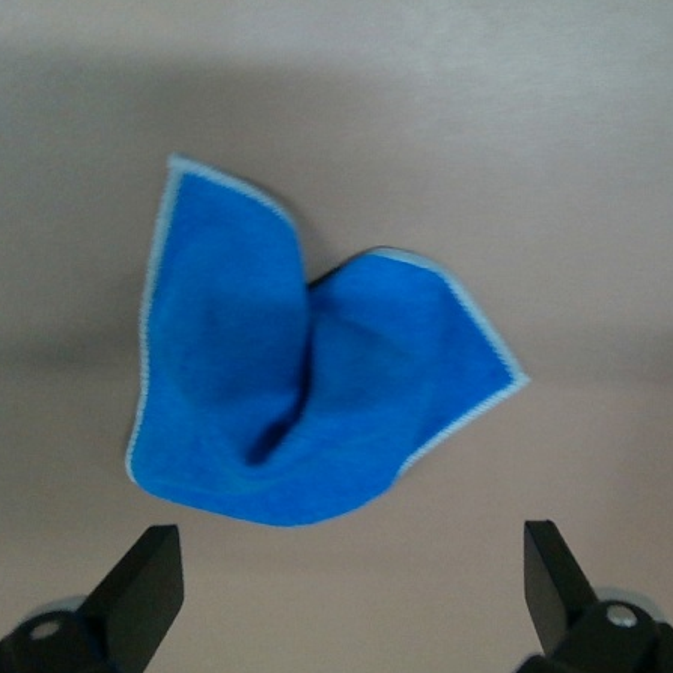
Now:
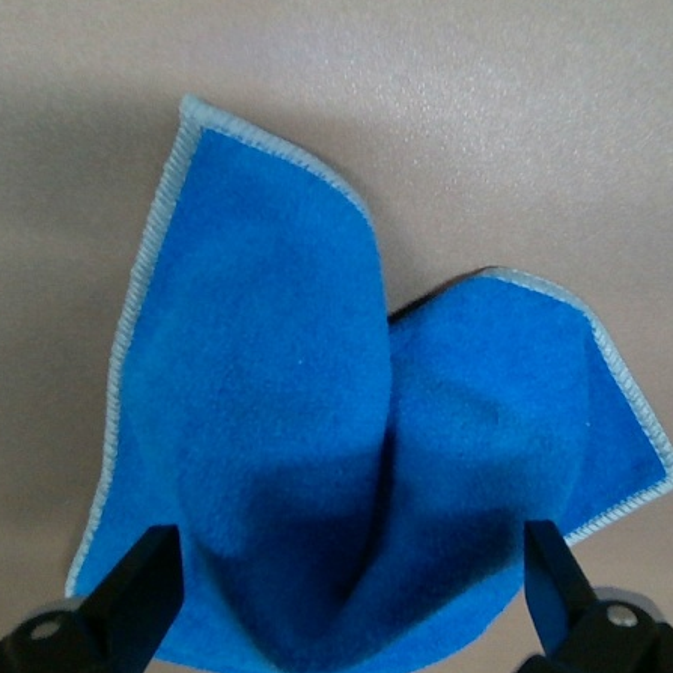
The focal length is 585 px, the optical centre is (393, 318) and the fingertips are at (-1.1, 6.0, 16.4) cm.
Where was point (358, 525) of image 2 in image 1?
[287, 407]
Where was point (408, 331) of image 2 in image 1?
[322, 292]
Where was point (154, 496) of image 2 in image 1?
[172, 400]
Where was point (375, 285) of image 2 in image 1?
[295, 265]
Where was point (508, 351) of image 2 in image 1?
[384, 301]
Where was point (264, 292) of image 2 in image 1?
[225, 274]
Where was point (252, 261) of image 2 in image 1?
[218, 254]
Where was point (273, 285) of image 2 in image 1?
[230, 269]
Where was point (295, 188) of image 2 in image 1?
[241, 208]
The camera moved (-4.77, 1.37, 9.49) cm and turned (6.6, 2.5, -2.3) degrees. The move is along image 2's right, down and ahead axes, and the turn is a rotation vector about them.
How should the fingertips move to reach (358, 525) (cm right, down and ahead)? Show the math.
In image 1: (287, 407)
Lens distortion: small
Without the rotation = (287, 407) rotated by (-6.6, -2.5, 2.3) degrees = (252, 474)
Disparity in x = 252 - 358 = -106 px
Pixels from centre = 252 - 393 = -141 px
Depth = (focal length * move right - pixels from centre * move ahead) / disparity = (585 * (-4.77) - (-141) * 9.49) / (-106) = (-2790.45 - (-1338.09)) / (-106) = -1452.36 / (-106) = 13.7 cm
Right of the camera = (x - centre x) * depth / focal length = (358 - 393) * 13.7 / 585 = -0.8 cm
Down from the camera = (y - centre y) * depth / focal length = (525 - 318) * 13.7 / 585 = 4.8 cm
From the fingertips = (right, down, depth) - fingertips = (-0.8, 4.8, 13.7) - (-1.1, 6.0, 16.4) = (0.3, -1.2, -2.7) cm
Between the fingers? maybe
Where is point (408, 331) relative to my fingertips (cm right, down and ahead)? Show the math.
In image 1: (322, 292)
Lens distortion: small
Without the rotation = (322, 292) rotated by (-6.6, -2.5, 2.3) degrees = (296, 356)
Disparity in x = 296 - 408 = -112 px
Pixels from centre = 296 - 393 = -97 px
Depth = (focal length * move right - pixels from centre * move ahead) / disparity = (585 * (-4.77) - (-97) * 9.49) / (-112) = (-2790.45 - (-920.53)) / (-112) = -1869.92 / (-112) = 16.7 cm
Right of the camera = (x - centre x) * depth / focal length = (408 - 393) * 16.7 / 585 = 0.4 cm
Down from the camera = (y - centre y) * depth / focal length = (331 - 318) * 16.7 / 585 = 0.4 cm
From the fingertips = (right, down, depth) - fingertips = (0.4, 0.4, 16.7) - (-1.1, 6.0, 16.4) = (1.5, -5.6, 0.3) cm
Between the fingers? no
